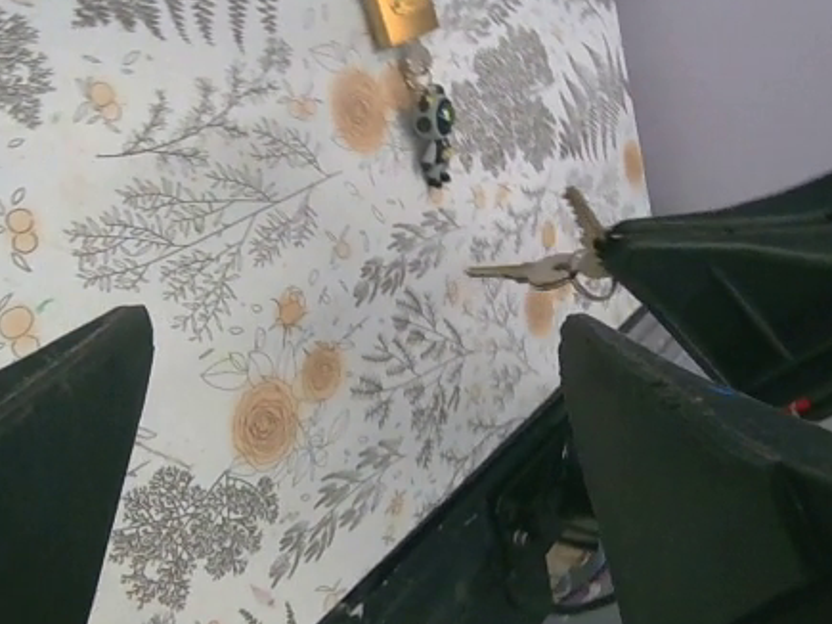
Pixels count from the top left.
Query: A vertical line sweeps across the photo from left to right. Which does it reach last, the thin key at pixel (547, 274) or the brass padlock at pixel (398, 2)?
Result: the thin key
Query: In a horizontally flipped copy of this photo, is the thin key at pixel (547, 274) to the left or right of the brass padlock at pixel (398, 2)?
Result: left
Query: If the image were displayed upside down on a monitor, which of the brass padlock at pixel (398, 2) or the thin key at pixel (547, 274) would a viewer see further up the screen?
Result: the thin key
